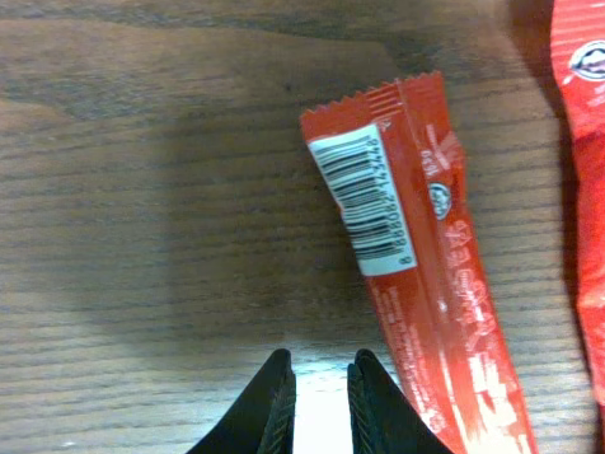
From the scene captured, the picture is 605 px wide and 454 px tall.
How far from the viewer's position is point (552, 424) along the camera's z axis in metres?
0.110

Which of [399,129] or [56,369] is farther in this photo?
[56,369]

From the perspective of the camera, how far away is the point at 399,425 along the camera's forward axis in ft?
0.200

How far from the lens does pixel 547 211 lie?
0.102m

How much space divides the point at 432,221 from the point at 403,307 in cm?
2.0

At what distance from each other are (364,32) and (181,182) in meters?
0.057

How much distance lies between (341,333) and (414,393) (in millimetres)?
23

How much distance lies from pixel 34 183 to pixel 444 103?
0.099 m

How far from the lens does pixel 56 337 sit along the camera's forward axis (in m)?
0.108

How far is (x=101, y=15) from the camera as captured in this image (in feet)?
0.318

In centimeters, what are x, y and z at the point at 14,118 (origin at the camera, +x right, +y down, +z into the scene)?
(-6.9, -2.6, 10.1)

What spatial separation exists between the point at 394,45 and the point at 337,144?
2.9 cm

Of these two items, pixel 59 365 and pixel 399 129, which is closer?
pixel 399 129

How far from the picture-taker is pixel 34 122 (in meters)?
0.101

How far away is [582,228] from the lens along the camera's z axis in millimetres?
93

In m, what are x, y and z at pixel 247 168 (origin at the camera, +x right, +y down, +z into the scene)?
(-0.013, -0.014, 0.101)

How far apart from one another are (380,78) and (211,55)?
0.132ft

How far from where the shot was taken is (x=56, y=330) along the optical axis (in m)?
0.108

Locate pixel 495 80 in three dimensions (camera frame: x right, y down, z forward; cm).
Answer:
(4.7, -3.5, 9.7)

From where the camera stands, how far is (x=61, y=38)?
98 millimetres
